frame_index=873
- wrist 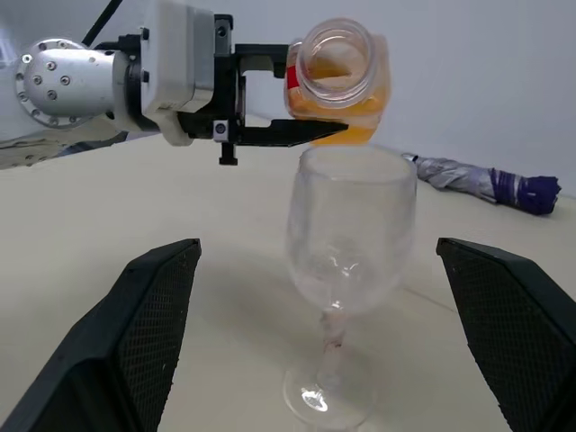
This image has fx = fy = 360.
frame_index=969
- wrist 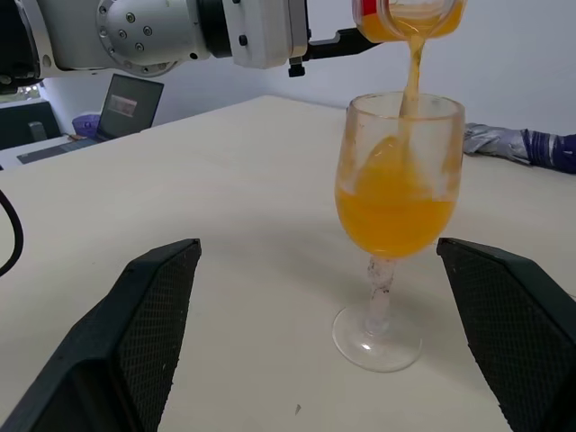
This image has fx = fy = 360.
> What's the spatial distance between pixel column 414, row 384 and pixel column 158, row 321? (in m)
Around 0.229 meters.
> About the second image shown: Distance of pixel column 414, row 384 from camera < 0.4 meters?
Yes.
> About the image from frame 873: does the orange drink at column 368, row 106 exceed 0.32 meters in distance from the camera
No.
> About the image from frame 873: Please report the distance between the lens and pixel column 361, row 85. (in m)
Around 0.200 meters.
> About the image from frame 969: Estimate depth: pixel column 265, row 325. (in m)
Around 0.295 meters.
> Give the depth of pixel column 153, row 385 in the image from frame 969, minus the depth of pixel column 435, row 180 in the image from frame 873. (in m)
-0.524 meters.
